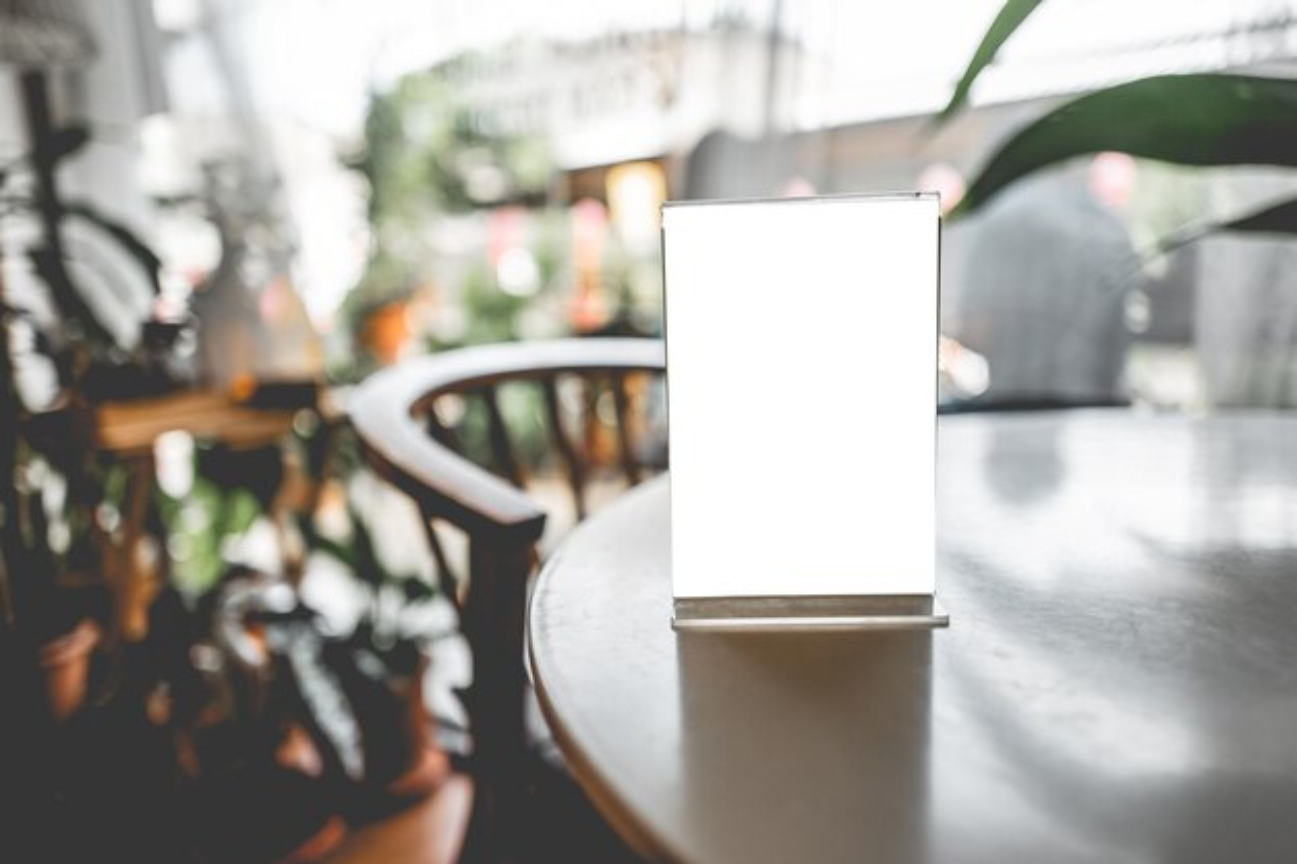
To grasp the acrylic menu holder, the gripper must open about 0.099 meters.
Measured along its longest side, the acrylic menu holder is about 0.157 meters.
